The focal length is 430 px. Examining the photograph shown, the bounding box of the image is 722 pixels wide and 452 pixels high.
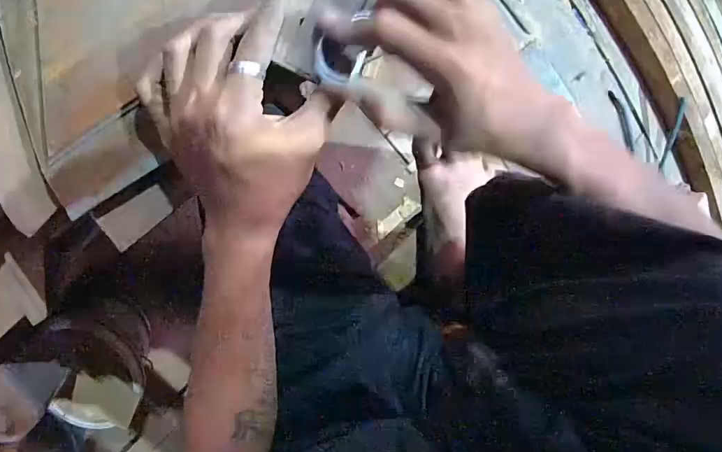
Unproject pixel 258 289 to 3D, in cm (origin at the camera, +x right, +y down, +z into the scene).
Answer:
(-6.8, 4.3, 28.1)

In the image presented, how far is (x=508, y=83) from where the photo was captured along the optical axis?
0.229m

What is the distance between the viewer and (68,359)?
2.035 ft

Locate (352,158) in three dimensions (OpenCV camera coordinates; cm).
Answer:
(-2.0, -15.7, 100.0)

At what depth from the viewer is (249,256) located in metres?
0.265

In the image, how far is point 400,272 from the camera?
0.524 m

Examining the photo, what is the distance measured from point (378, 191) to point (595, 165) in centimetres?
78.9

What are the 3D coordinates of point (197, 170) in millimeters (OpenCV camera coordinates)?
(-97, -33, 243)

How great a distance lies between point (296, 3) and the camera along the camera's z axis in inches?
9.10

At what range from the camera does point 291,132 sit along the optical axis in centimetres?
24.2

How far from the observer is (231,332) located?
0.281 metres

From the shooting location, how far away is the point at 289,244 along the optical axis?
0.430 meters

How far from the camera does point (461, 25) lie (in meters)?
0.214

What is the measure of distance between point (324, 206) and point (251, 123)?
0.778ft
